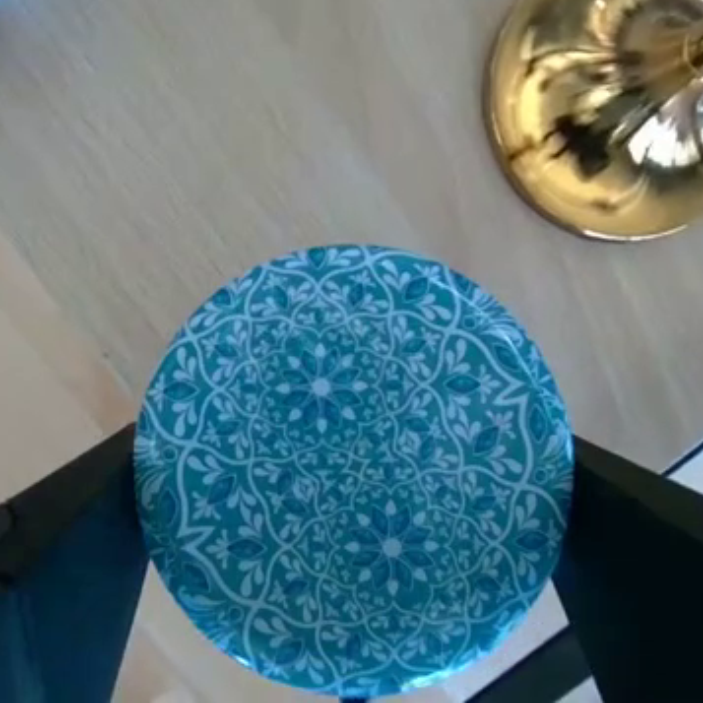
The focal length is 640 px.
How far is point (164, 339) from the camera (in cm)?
14.5
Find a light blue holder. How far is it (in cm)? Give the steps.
Location: (351, 467)
Opposite edges: (134, 471), (572, 471)
Span in the image = 572 − 134 = 438 px
Actual span ≈ 5.9 cm
Depth = focal length × actual span ÷ span in the image = 640 × 5.9 ÷ 438 = 8.6 cm
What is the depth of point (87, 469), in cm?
8.5
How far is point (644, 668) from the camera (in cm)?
7.6
